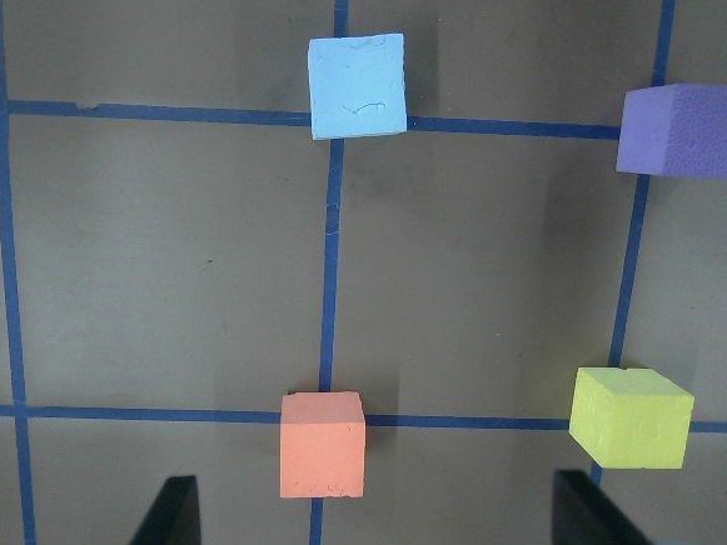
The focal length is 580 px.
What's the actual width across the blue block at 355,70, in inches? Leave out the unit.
2.3
